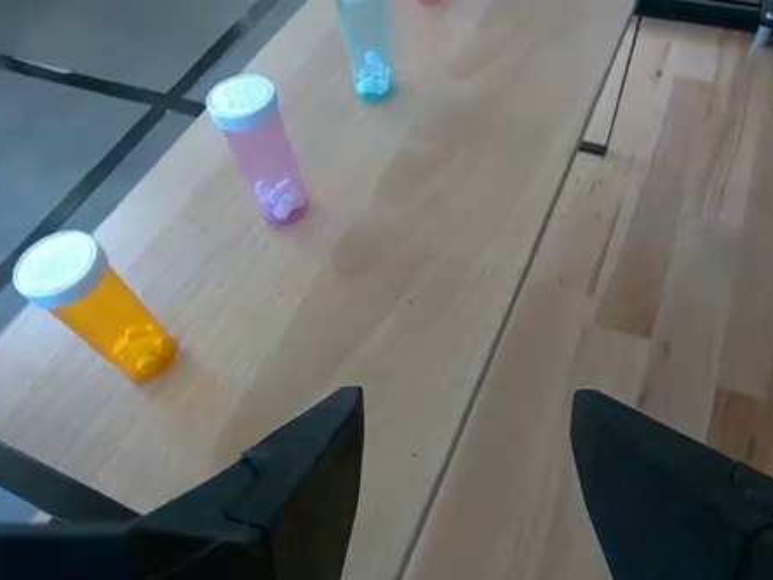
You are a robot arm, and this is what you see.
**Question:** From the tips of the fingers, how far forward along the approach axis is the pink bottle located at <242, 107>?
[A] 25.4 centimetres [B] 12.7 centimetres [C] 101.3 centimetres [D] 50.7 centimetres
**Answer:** B

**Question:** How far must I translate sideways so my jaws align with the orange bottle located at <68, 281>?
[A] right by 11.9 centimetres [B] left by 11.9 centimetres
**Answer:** B

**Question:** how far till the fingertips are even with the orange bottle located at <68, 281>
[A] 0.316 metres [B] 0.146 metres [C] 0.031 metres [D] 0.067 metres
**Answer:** D

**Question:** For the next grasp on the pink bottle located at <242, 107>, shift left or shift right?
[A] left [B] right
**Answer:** A

